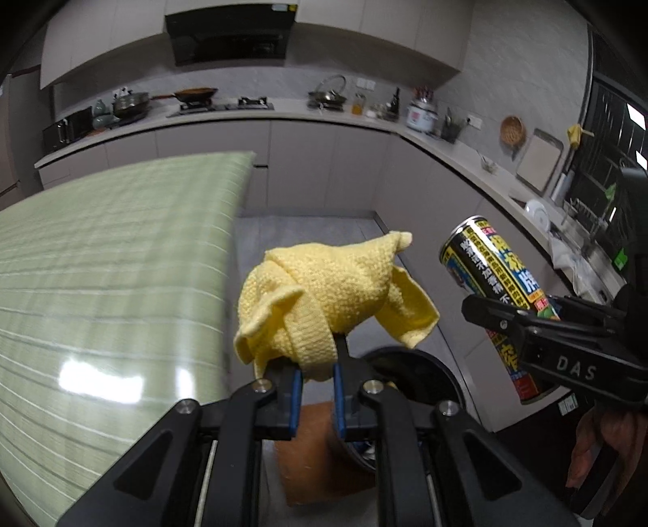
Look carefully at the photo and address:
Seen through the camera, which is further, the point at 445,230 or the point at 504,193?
the point at 445,230

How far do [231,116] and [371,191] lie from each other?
1.162 metres

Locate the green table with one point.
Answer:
(101, 260)

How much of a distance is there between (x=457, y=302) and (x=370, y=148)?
1.163 m

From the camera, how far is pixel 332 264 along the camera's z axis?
0.105 m

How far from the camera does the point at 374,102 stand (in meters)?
1.727

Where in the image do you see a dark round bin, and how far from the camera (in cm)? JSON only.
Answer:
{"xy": [421, 381], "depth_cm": 43.4}

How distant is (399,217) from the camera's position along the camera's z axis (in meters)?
1.587

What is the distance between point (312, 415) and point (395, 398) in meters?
0.537

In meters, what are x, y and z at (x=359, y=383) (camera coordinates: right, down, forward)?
(0.015, 0.037, 0.079)

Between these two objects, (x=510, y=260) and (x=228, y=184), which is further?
(x=228, y=184)

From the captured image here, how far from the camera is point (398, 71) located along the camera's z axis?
149.8cm

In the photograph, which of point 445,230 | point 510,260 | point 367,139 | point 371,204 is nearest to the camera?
point 510,260

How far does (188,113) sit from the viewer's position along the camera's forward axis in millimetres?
1185

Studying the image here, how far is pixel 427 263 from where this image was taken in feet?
4.421

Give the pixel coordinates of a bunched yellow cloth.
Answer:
(324, 300)

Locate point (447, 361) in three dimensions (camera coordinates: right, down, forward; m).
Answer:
(0.702, 0.458, 1.141)

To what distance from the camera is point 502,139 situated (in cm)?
108.2

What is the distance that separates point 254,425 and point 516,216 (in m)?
1.055

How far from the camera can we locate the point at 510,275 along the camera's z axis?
0.120 meters
